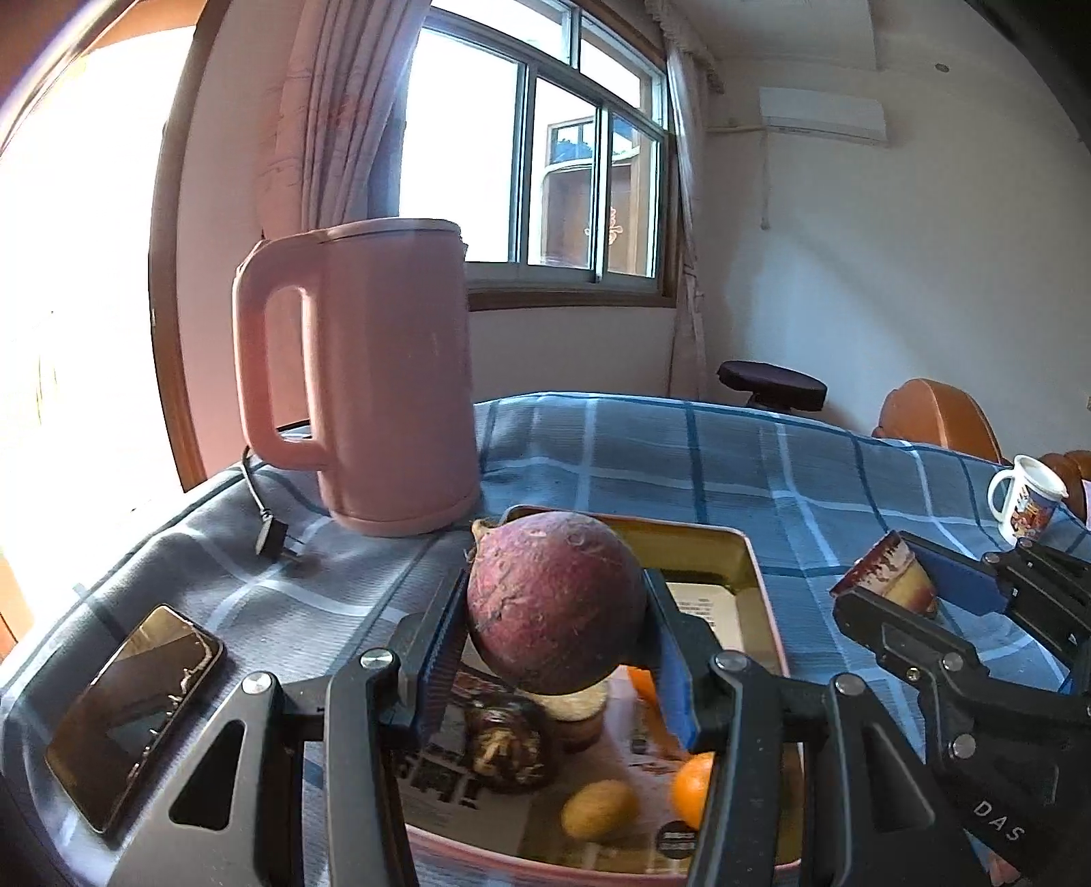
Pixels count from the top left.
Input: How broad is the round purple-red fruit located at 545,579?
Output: 1.7 in
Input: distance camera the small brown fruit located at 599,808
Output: 4.4 in
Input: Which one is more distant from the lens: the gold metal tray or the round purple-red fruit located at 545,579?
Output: The gold metal tray
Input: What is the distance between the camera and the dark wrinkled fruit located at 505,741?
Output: 4.9 in
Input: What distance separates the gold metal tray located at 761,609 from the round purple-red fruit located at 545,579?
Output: 5.9 in
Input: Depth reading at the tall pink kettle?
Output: 10.4 in
